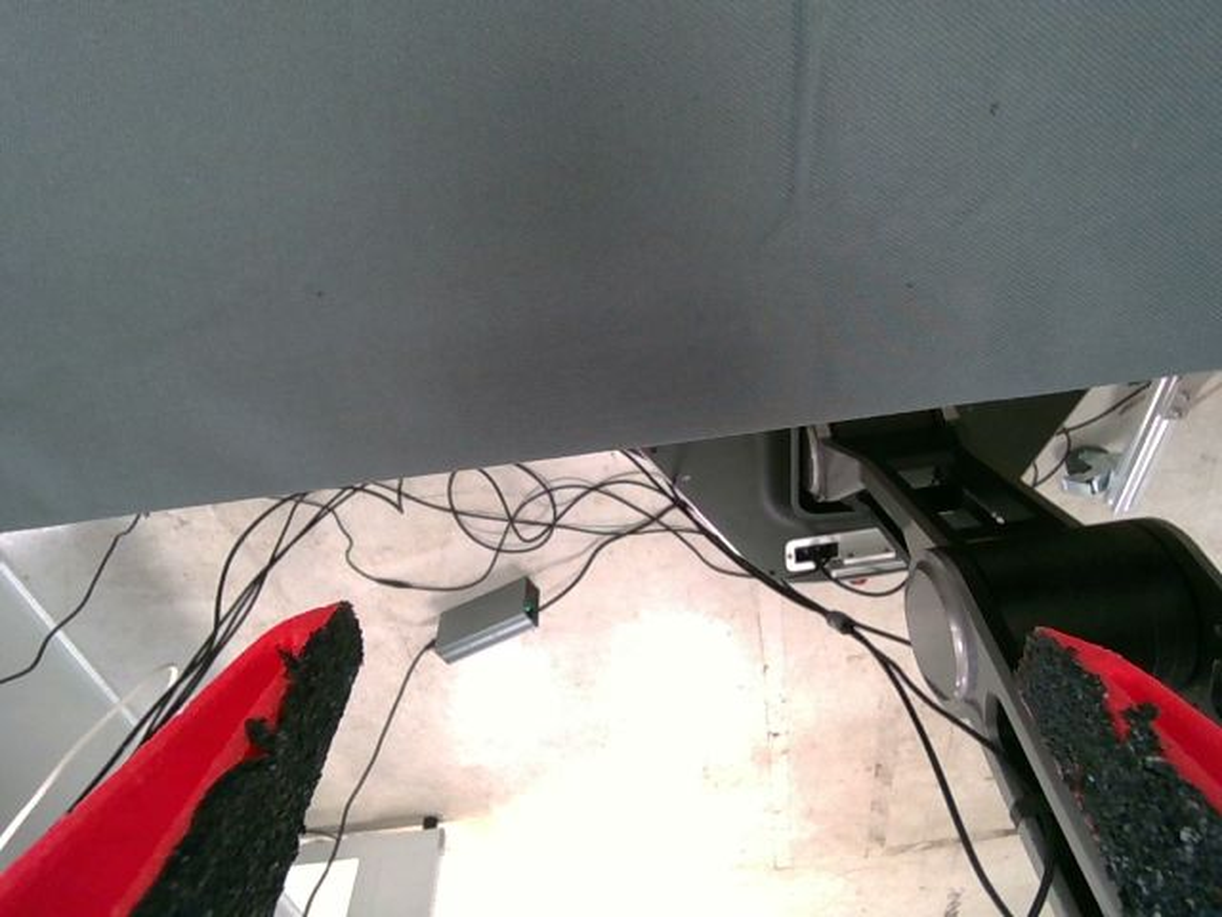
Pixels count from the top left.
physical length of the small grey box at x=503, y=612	0.21 m
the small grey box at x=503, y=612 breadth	0.09 m
